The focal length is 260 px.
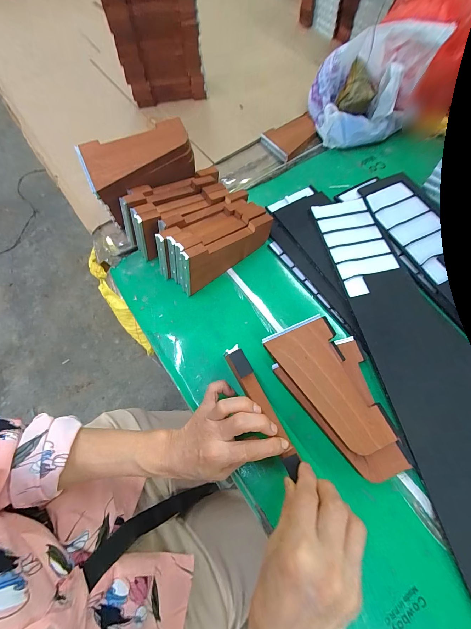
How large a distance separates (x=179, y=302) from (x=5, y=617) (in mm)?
312

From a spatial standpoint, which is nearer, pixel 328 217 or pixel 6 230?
pixel 328 217

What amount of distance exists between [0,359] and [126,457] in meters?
1.155

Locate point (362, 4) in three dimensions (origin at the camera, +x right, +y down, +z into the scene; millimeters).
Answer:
(285, -696, 585)

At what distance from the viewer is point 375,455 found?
0.276 metres

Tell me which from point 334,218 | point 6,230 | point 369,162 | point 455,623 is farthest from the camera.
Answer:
point 6,230

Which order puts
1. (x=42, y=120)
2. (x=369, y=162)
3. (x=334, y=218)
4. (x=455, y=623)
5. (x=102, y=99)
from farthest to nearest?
(x=42, y=120) → (x=102, y=99) → (x=369, y=162) → (x=334, y=218) → (x=455, y=623)

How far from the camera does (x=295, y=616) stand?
0.545 feet

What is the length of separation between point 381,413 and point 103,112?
1.090 metres

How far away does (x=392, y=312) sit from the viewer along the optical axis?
0.346 metres

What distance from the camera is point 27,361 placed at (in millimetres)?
1063

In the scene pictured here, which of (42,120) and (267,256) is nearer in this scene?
(267,256)

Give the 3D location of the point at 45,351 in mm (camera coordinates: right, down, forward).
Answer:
(-776, 152, 1084)

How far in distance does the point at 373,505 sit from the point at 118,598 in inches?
10.98

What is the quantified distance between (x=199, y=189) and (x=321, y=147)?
11.14 inches

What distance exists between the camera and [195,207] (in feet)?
1.315

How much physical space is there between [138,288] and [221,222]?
0.527ft

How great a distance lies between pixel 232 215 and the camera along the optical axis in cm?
39.5

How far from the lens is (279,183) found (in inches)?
19.04

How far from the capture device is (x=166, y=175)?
0.400 metres

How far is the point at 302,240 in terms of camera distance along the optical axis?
409mm

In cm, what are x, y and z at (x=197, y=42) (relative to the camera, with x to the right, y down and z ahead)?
(-7.3, -52.2, 50.4)

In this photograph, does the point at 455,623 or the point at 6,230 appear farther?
the point at 6,230
